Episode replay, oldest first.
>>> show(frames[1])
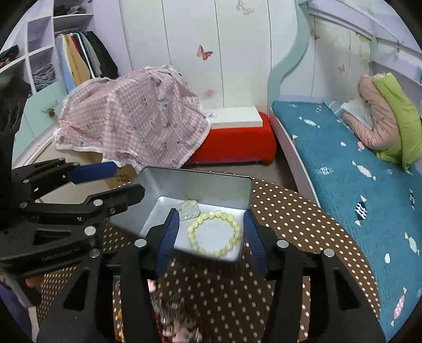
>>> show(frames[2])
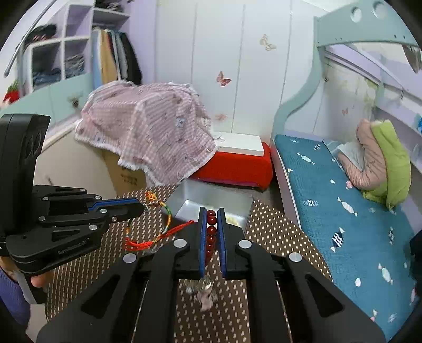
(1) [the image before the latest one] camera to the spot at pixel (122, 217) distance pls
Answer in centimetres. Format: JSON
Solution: {"value_cm": 17.1}
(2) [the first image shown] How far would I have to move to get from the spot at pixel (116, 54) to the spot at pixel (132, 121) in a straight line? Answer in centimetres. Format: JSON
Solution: {"value_cm": 86.2}
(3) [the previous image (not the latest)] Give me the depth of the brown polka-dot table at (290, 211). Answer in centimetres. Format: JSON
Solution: {"value_cm": 20.6}
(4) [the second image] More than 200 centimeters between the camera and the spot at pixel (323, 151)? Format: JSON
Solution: {"value": false}
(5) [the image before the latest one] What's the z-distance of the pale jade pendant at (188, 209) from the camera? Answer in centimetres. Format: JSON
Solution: {"value_cm": 22.2}
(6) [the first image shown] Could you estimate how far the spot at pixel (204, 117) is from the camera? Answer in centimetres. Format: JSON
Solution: {"value_cm": 111.3}
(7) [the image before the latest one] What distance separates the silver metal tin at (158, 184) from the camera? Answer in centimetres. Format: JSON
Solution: {"value_cm": 23.0}
